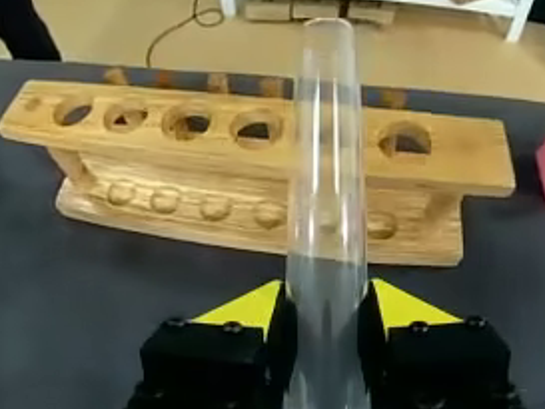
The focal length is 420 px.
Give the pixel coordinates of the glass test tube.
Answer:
(326, 166)

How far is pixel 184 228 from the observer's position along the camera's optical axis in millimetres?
228

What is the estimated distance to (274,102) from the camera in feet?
0.572

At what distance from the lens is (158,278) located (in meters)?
0.228

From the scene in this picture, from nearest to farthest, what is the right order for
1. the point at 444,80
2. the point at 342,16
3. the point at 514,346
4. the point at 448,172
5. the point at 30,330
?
the point at 448,172 < the point at 514,346 < the point at 30,330 < the point at 444,80 < the point at 342,16

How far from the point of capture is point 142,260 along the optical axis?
0.768 feet

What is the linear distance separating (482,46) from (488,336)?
1592 mm

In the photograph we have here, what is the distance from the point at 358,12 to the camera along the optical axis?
1424mm

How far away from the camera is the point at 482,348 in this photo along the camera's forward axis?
0.251 ft

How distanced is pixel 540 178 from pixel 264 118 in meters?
0.193

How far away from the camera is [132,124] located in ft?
0.579

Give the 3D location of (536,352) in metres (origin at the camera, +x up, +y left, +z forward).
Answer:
(-0.088, -0.137, 0.188)

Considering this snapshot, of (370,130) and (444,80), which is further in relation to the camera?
(444,80)

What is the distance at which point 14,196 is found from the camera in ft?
0.853

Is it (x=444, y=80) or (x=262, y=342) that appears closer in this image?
(x=262, y=342)

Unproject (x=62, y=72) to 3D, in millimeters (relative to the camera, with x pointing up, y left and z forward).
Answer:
(103, 184, 319)

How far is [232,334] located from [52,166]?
0.239 metres

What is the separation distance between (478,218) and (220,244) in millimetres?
151
